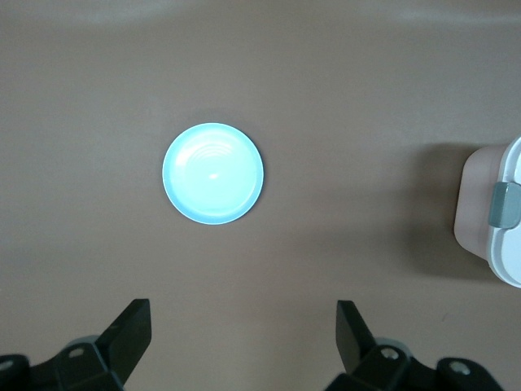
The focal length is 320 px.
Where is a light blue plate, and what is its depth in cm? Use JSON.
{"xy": [212, 164], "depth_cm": 58.7}
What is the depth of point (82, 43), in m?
0.58
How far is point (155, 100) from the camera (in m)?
0.58
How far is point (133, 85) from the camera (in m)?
0.58
